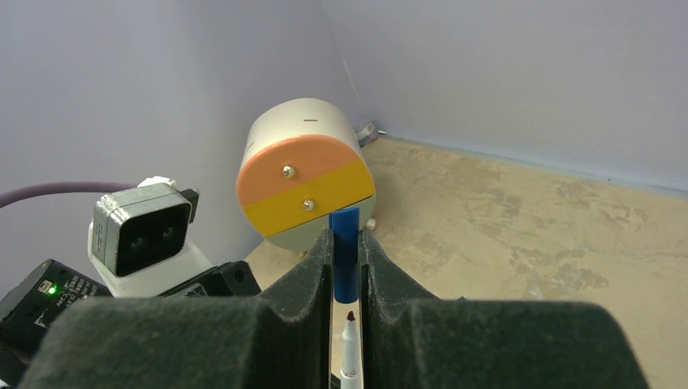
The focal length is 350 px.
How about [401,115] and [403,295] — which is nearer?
[403,295]

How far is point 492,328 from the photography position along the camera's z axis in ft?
0.107

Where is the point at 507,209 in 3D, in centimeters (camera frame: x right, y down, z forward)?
(27.3, 1.8, 60.7)

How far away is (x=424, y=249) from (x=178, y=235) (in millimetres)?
475

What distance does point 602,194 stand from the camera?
56.0 cm

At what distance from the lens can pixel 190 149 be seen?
0.680 meters

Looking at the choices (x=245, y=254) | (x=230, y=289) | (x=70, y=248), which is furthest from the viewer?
(x=245, y=254)

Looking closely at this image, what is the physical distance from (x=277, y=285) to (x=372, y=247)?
0.137 ft

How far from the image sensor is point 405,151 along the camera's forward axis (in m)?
0.844

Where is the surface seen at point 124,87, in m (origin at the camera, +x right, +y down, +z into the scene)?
(-0.379, -0.187, 0.581)

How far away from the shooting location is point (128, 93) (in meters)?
0.587

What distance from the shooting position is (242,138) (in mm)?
747

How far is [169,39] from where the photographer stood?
0.606 metres

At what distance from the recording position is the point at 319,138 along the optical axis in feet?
1.787

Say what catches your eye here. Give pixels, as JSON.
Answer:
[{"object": "dark blue pen cap", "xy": [344, 255]}]

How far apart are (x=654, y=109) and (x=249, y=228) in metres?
0.762

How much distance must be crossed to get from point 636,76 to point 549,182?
20.4cm

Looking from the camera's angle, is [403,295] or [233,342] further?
[403,295]
